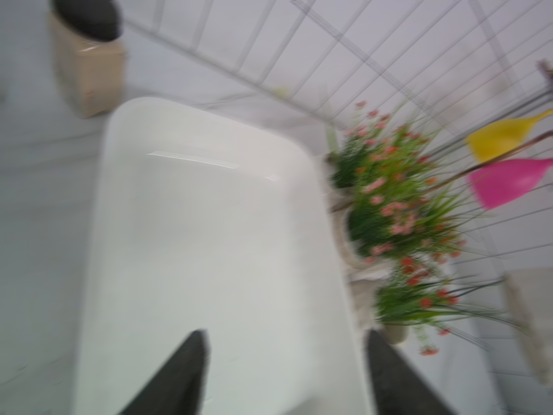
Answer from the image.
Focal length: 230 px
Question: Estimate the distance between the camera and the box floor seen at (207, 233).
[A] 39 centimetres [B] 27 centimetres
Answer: B

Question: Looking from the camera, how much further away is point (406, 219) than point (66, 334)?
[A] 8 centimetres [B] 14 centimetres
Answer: A

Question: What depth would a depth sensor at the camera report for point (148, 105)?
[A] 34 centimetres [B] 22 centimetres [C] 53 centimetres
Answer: B

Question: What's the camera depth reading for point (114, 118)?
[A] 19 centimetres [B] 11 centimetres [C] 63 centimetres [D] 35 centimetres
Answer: A

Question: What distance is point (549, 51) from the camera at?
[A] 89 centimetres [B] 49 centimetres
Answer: B

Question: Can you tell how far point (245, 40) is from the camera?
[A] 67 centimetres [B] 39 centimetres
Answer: B

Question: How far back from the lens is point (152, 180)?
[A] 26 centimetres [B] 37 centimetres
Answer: A

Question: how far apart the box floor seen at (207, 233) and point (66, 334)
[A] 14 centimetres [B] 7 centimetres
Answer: A

